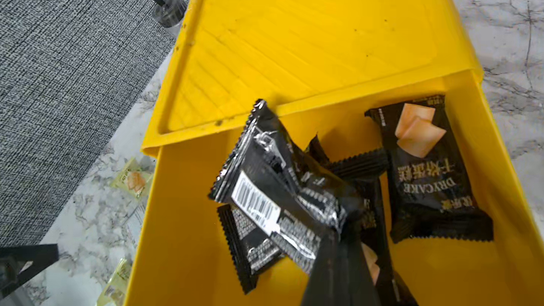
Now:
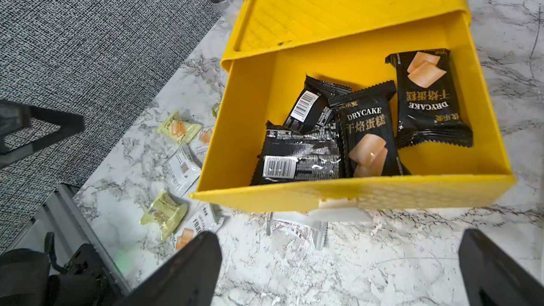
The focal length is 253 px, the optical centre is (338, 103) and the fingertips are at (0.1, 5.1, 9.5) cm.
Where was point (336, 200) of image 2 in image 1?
out of view
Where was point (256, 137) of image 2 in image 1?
[208, 234]
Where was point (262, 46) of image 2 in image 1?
[197, 124]
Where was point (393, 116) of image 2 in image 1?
[384, 203]
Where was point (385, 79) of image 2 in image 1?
[368, 147]
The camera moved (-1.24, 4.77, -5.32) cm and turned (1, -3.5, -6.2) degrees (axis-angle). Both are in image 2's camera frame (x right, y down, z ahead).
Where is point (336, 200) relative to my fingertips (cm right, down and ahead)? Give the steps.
In image 1: out of view, so can't triangulate
Depth ≈ 15.4 cm
Right of the camera ≈ -0.1 cm
Down from the camera ≈ 5.5 cm
Offset = (right, down, depth) - fingertips = (-0.1, 5.5, 15.4) - (0.1, 5.1, 9.5) = (-0.2, 0.4, 5.9) cm
Between the fingers? no
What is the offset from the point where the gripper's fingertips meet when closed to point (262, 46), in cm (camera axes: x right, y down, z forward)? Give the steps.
In image 1: (197, 124)
Lens distortion: small, but non-square pixels can throw off triangulation
Depth ≈ 20.5 cm
Right of the camera ≈ -6.1 cm
Down from the camera ≈ -4.3 cm
Offset = (right, down, depth) - fingertips = (-6.1, -4.3, 20.5) - (0.1, 5.1, 9.5) = (-6.2, -9.4, 11.0) cm
Between the fingers? no
